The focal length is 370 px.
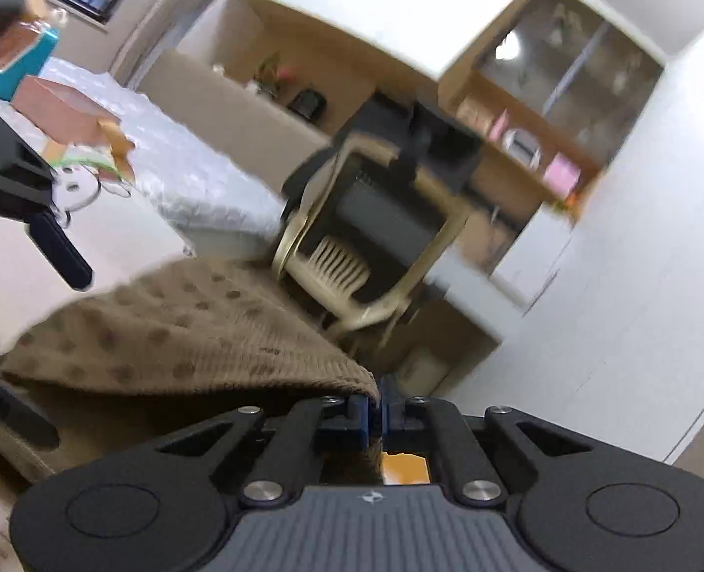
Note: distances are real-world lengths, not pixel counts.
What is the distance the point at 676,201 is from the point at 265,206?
4.127ft

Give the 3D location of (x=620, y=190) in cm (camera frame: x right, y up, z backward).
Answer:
(111.4, 41.0, -120.4)

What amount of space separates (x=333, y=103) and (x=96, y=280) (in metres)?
1.959

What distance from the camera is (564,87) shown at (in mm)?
1553

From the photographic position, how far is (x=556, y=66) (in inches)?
61.05

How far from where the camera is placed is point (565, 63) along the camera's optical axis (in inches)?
60.35

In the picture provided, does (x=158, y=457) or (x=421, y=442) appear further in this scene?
(x=421, y=442)

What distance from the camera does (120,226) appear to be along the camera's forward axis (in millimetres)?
393

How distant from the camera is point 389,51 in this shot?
1.470 meters

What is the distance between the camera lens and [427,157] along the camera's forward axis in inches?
39.42

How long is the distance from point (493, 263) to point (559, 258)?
1.026 ft

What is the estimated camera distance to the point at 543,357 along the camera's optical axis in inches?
38.94

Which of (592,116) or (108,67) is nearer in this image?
(592,116)

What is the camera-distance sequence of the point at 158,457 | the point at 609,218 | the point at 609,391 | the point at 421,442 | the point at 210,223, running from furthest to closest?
the point at 609,218
the point at 210,223
the point at 609,391
the point at 421,442
the point at 158,457

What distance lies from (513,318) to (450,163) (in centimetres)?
73.7

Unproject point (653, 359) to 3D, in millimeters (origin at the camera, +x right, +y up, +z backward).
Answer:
(556, -134, -504)

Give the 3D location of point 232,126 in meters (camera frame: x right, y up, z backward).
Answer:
(-0.557, 0.731, -1.525)

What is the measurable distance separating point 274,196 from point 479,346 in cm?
114.6

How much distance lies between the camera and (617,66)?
1.441 m

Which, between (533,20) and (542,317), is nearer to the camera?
(542,317)

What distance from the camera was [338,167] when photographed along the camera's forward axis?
1145 mm

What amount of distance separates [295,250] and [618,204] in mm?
1250

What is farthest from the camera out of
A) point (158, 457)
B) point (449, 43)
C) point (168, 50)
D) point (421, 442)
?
point (168, 50)
